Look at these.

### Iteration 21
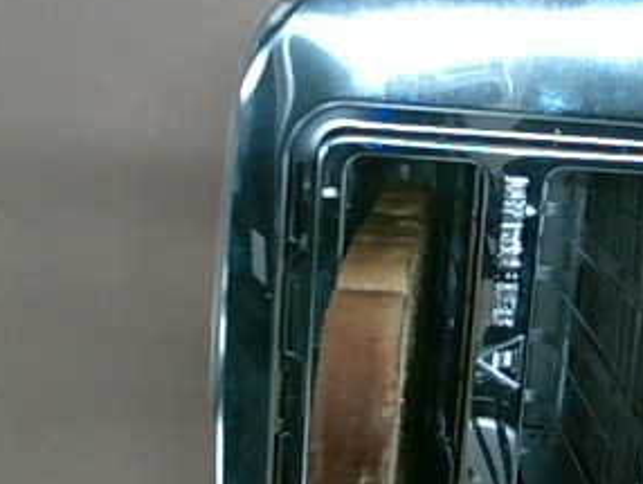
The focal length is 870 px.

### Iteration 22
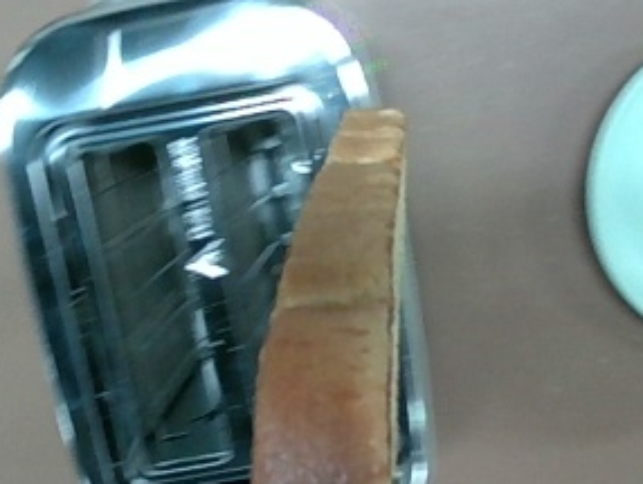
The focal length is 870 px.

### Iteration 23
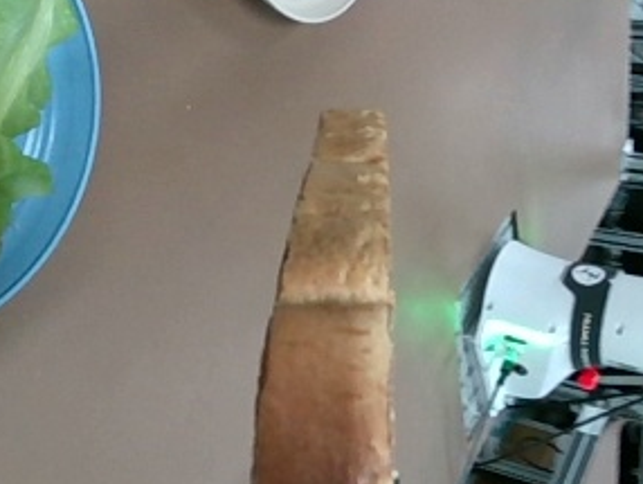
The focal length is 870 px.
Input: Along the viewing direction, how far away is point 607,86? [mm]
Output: 1498
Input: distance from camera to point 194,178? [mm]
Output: 563
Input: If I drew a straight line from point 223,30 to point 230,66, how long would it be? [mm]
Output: 25
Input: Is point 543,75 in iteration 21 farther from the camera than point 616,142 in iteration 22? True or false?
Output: false
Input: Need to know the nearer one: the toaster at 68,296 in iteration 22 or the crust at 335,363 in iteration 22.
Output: crust
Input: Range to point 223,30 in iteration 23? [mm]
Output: 560
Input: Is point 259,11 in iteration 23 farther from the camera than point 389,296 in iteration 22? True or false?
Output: true
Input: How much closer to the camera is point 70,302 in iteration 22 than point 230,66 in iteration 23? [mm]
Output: 216
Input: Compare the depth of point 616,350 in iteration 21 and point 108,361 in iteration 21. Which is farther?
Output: point 108,361 in iteration 21
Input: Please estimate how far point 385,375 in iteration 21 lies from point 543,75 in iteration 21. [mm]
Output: 84
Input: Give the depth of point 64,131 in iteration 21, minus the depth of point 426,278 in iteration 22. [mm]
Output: -122
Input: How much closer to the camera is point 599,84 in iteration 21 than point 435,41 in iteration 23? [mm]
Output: 626
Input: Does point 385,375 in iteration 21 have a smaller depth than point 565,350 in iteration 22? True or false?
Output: true
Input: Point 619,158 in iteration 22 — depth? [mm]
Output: 500
